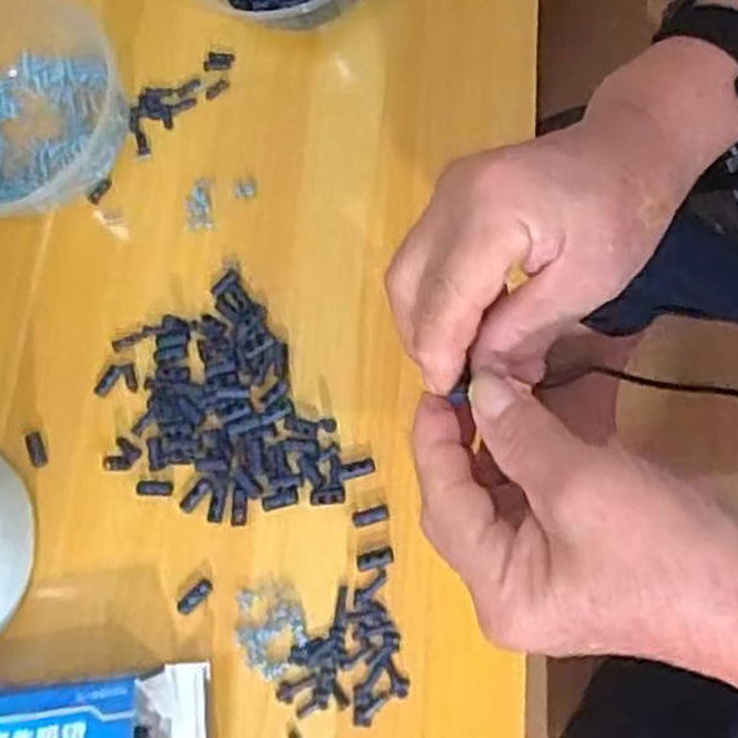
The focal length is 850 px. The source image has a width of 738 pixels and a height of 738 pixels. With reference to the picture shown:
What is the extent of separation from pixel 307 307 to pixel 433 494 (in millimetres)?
221

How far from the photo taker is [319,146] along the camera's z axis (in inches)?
21.15

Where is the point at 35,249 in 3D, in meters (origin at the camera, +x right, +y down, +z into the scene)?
(-0.195, -0.077, 0.548)

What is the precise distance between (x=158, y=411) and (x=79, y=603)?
0.10 metres

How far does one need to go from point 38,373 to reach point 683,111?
393 millimetres

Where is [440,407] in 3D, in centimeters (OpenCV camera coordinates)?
(2.8, 1.2, 31.6)

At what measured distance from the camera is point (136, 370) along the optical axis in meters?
0.52

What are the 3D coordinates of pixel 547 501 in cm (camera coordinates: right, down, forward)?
(5.8, 4.0, 27.5)

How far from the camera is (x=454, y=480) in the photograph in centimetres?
30.2

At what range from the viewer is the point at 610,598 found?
264mm

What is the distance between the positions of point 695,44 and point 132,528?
1.252 ft

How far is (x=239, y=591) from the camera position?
1.606 ft

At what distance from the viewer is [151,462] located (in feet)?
1.67

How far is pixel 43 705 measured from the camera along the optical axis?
472 millimetres

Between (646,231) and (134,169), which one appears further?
(134,169)

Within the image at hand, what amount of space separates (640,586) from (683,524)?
22mm

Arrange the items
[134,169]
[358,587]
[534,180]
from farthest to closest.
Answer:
[134,169]
[358,587]
[534,180]

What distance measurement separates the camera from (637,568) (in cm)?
25.9

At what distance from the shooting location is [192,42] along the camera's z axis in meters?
0.55

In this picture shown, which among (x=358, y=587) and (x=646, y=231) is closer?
(x=646, y=231)

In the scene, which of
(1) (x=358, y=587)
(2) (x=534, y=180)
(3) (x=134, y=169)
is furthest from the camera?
(3) (x=134, y=169)

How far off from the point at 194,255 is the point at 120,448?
0.370 ft
